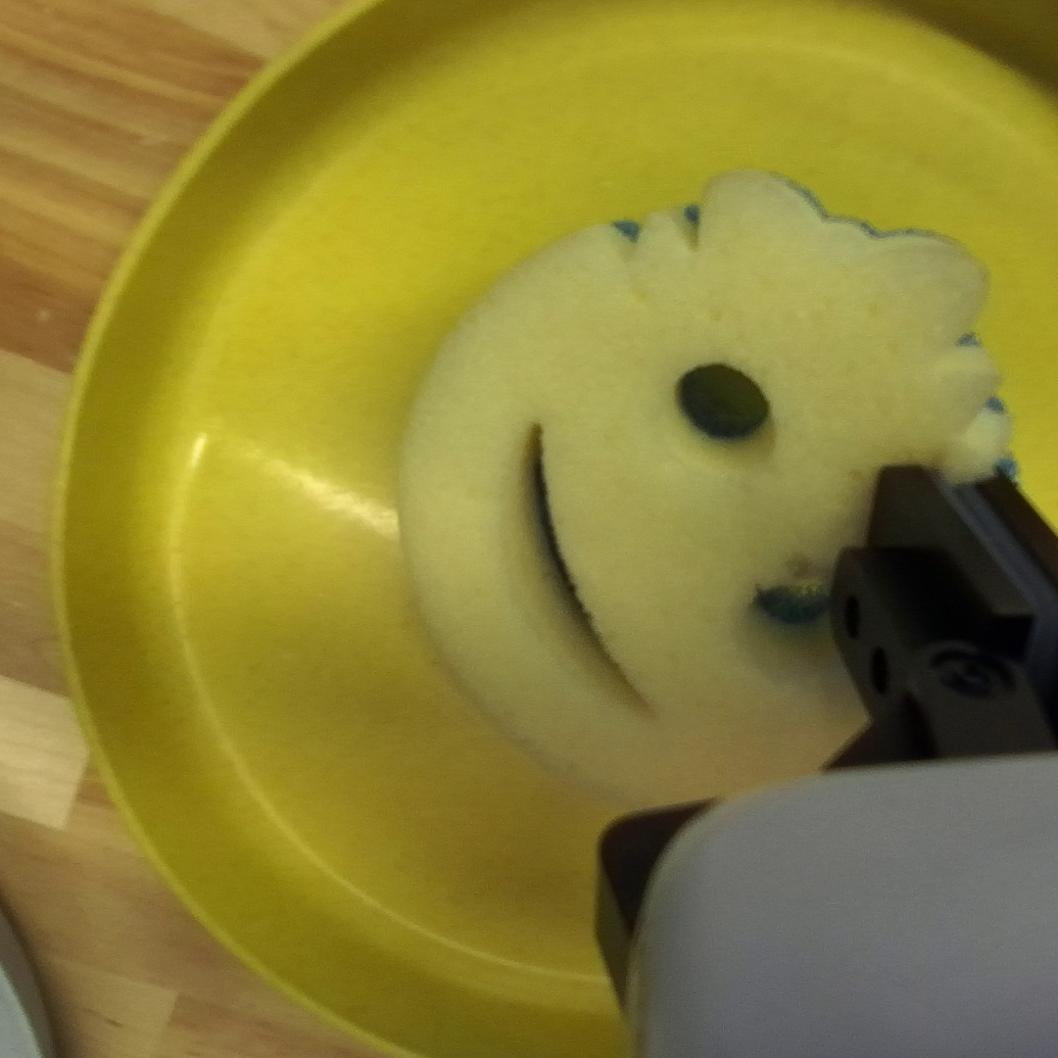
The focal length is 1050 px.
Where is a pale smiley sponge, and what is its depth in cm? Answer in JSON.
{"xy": [720, 358], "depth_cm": 15.8}
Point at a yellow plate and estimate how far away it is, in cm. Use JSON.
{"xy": [1027, 126], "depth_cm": 19.5}
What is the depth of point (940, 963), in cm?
6.6
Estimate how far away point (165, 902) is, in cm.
25.2
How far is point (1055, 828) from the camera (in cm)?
7.4
